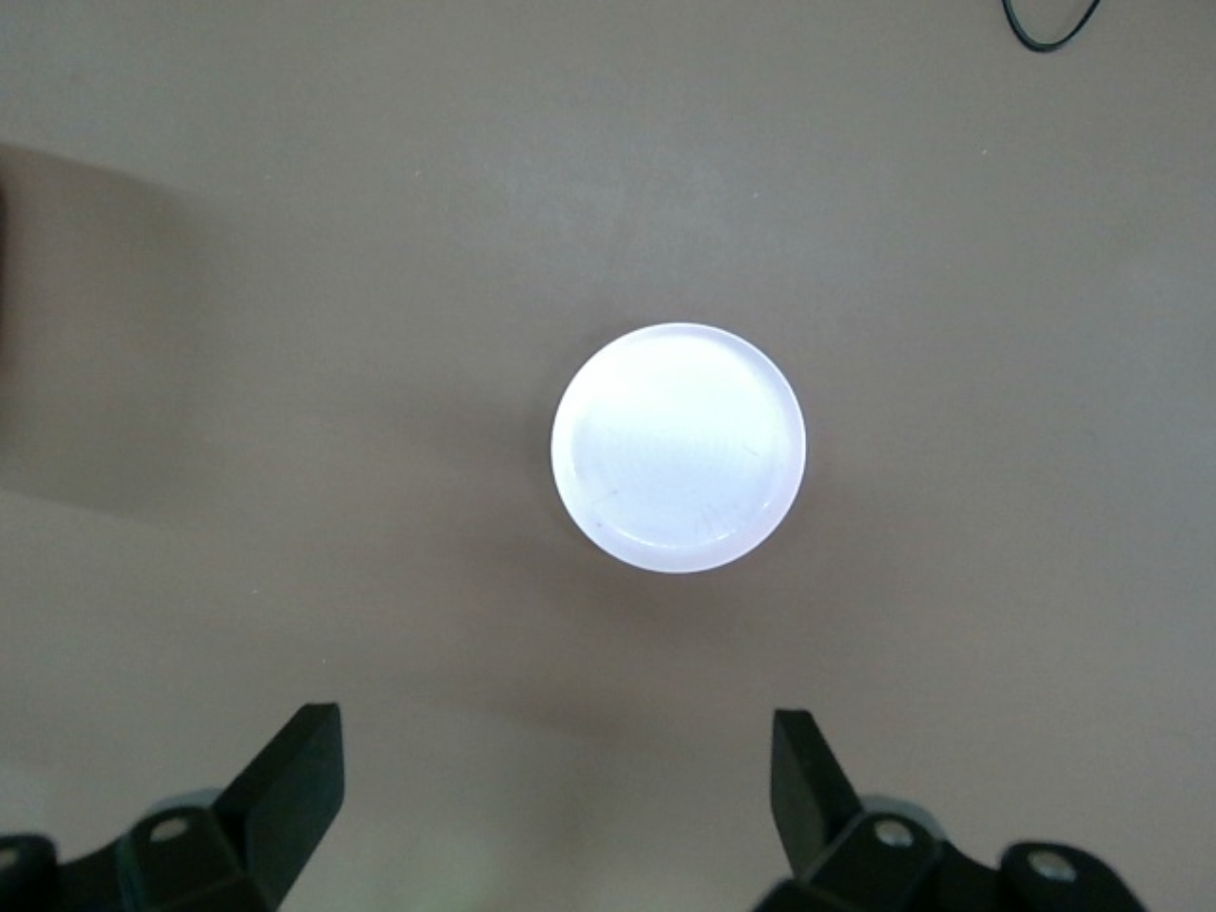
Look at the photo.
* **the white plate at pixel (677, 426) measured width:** 185 millimeters
